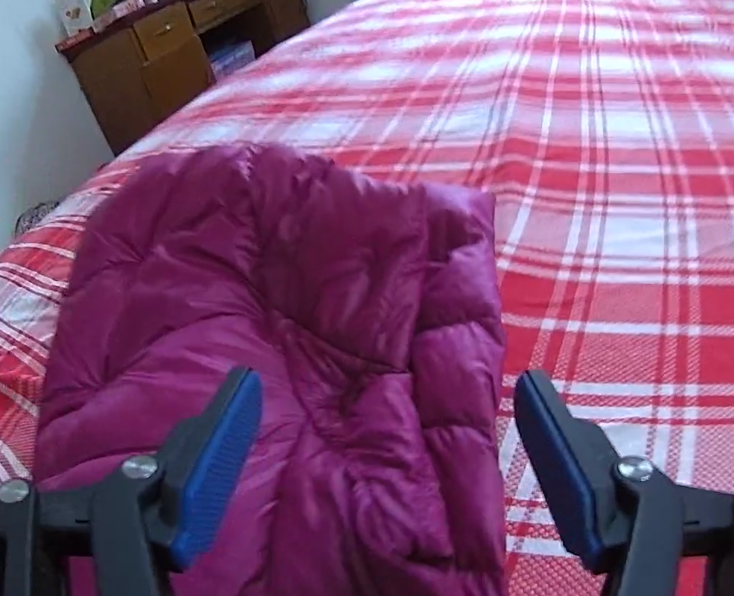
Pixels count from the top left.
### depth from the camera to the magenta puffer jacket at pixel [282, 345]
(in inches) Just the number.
7.2

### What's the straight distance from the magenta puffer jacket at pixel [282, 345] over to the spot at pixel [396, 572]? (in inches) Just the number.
3.9

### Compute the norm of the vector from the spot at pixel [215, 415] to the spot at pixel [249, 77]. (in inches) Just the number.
30.7

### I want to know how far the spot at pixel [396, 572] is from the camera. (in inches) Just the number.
4.4

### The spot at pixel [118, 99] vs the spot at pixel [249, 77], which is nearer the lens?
spot at pixel [249, 77]

